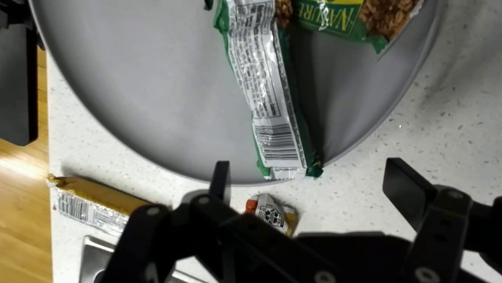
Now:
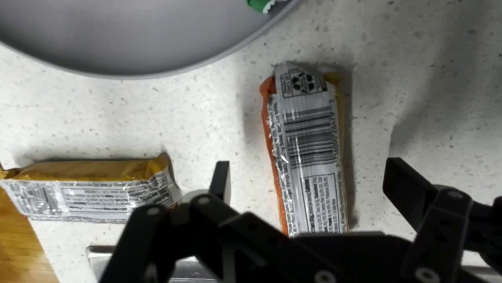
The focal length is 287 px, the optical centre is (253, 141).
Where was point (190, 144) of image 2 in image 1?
hidden
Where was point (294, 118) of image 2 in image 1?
hidden
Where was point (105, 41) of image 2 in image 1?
[162, 141]
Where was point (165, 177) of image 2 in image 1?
hidden
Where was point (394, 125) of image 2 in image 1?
hidden
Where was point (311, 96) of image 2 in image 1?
hidden
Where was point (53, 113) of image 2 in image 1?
[105, 155]
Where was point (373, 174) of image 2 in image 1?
hidden
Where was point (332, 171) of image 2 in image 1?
hidden
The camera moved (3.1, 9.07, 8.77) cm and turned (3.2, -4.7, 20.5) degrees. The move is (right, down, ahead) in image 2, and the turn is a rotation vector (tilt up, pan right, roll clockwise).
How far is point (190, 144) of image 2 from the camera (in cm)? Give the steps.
Same point in image 1: hidden, so can't triangulate
Depth by eye ≈ 18.7 cm
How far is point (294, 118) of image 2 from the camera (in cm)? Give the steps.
Same point in image 1: hidden, so can't triangulate
Depth by eye ≈ 14.5 cm
